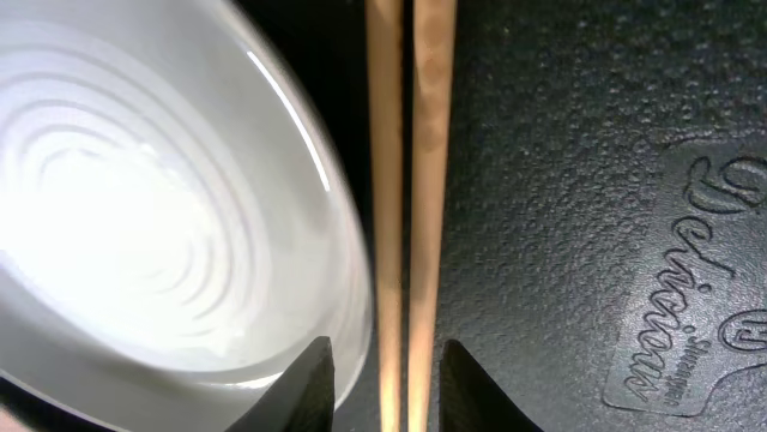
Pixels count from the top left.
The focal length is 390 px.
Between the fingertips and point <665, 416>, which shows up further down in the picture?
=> Point <665, 416>.
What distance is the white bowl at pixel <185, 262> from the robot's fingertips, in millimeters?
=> 77mm.
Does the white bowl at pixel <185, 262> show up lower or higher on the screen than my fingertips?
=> Higher.
